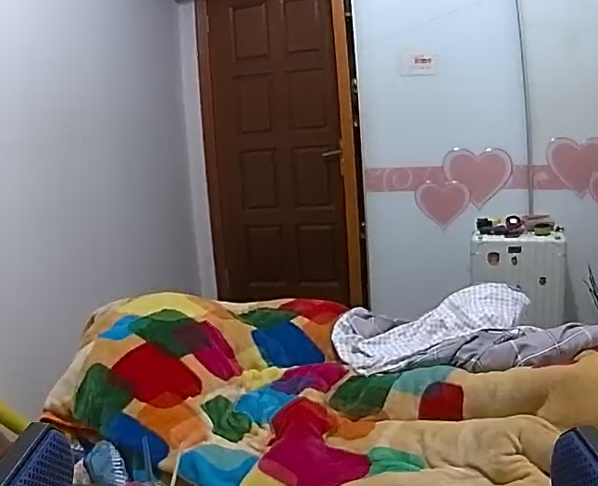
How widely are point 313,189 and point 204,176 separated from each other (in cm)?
62.2

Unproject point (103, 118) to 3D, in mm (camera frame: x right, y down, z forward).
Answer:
(-837, -541, 2321)

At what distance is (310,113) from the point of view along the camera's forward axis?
9.633 feet

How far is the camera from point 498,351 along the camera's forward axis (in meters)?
0.968

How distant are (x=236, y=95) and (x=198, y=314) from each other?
2.019m

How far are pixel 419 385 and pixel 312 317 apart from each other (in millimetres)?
417

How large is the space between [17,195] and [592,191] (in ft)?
7.069

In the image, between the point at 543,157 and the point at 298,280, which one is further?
the point at 298,280

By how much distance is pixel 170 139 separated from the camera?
2929 millimetres

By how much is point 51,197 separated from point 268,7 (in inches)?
63.63

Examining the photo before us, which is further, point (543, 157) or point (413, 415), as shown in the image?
point (543, 157)

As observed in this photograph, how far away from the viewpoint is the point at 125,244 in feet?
8.121

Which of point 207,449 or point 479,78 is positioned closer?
point 207,449

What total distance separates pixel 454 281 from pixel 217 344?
4.553 ft

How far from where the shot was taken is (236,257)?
125.38 inches

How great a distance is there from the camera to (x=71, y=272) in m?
2.078

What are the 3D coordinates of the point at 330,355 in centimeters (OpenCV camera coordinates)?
(6.9, 25.0, 126.7)

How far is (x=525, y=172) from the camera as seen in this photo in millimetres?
2157

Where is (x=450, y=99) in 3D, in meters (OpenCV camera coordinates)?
(0.603, -0.579, 2.195)

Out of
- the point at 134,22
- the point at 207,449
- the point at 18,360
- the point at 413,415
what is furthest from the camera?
the point at 134,22

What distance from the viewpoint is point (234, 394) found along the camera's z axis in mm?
1085

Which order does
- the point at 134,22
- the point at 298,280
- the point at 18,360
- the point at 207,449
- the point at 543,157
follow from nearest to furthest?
the point at 207,449 < the point at 18,360 < the point at 543,157 < the point at 134,22 < the point at 298,280

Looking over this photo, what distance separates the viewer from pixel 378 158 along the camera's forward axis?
2314 mm
